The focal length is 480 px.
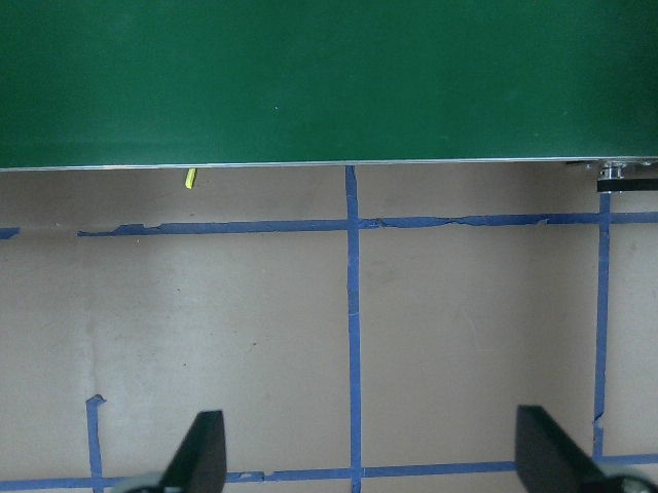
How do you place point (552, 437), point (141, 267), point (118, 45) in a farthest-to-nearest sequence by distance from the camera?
point (141, 267)
point (118, 45)
point (552, 437)

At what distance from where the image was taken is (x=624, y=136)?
37.3 cm

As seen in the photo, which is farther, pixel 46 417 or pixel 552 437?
pixel 46 417

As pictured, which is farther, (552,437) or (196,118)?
(196,118)

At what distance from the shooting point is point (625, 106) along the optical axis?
1.223 ft

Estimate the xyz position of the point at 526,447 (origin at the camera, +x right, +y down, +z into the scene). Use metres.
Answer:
(0.056, 0.058, 0.137)

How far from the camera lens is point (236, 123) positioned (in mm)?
360

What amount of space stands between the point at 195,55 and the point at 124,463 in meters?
0.379

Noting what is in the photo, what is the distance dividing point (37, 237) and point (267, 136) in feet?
0.804

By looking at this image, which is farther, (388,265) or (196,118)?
(388,265)

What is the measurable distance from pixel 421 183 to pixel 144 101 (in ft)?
0.805

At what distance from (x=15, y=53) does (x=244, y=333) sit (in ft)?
0.949

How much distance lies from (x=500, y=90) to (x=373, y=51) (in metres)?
0.102

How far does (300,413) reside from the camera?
458 mm

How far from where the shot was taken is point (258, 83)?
35.9cm

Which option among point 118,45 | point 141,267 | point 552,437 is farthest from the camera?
point 141,267

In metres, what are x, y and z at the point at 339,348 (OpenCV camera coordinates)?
(0.006, 0.098, 0.454)

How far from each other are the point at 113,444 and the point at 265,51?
38.4cm

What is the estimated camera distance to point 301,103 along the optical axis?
14.24 inches

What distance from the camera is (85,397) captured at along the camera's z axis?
0.449 m

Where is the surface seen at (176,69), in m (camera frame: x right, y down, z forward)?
(-0.118, -0.133, 0.356)

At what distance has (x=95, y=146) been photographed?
357 millimetres

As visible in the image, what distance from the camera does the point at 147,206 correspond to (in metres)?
0.436
